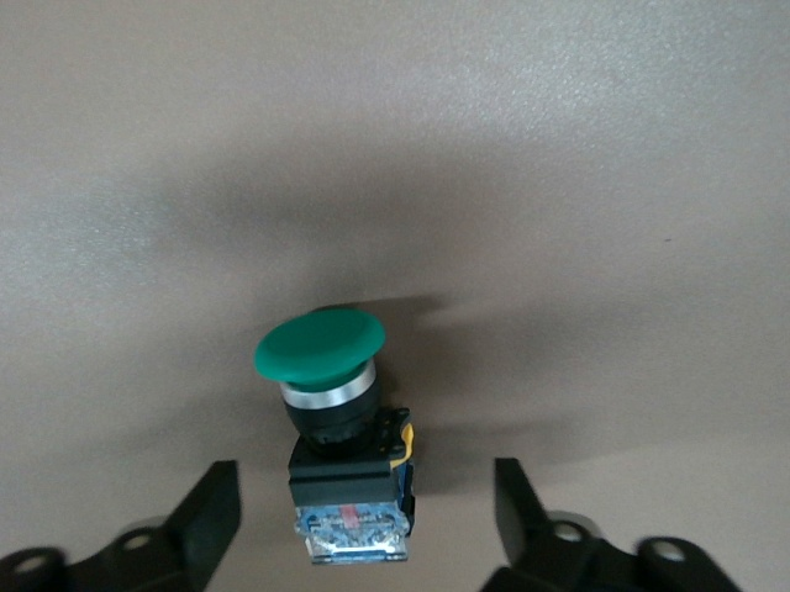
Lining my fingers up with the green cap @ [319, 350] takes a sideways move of 0.012 m to the left.
